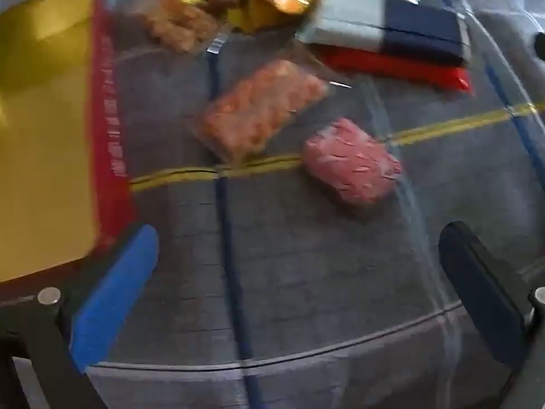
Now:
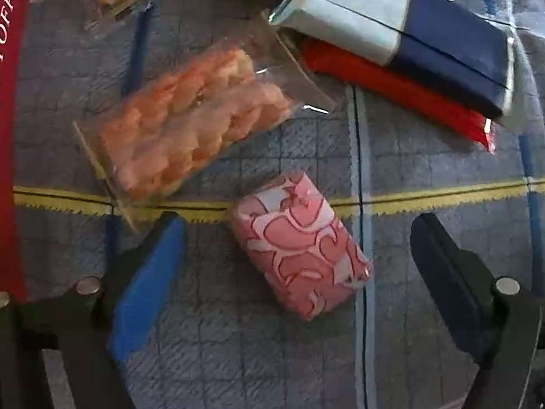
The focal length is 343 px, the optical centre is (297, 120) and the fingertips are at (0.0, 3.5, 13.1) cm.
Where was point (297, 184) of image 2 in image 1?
[340, 122]
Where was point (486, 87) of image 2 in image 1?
[449, 46]
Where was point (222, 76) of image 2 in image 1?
[278, 75]
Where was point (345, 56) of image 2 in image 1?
[352, 52]
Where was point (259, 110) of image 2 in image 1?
[306, 89]
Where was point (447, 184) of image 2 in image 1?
[445, 119]
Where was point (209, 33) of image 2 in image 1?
[261, 58]
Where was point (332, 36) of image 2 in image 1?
[341, 40]
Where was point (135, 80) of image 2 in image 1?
[216, 95]
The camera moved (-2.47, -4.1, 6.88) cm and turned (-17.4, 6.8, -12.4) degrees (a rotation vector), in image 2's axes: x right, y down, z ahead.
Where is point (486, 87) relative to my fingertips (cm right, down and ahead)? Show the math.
Same point in image 1: (449, 46)
Lens distortion: too large to triangulate
Depth by eye ~ 14.5 cm
Right of the camera ~ 9.0 cm
Down from the camera ~ -1.5 cm
Offset = (right, down, depth) - fingertips = (9.0, -1.5, 14.5) - (0.0, 3.5, 13.1) = (9.0, -5.0, 1.4) cm
Would closing now pinch that exact spot? no
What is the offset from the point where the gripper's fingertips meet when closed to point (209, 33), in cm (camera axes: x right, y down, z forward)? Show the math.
Same point in image 1: (261, 58)
Lens distortion: too large to triangulate
Depth by eye ~ 15.0 cm
Right of the camera ~ -4.0 cm
Down from the camera ~ -4.0 cm
Offset = (right, down, depth) - fingertips = (-4.0, -4.0, 15.0) - (0.0, 3.5, 13.1) = (-4.0, -7.5, 1.9) cm
Would closing now pinch that exact spot? no
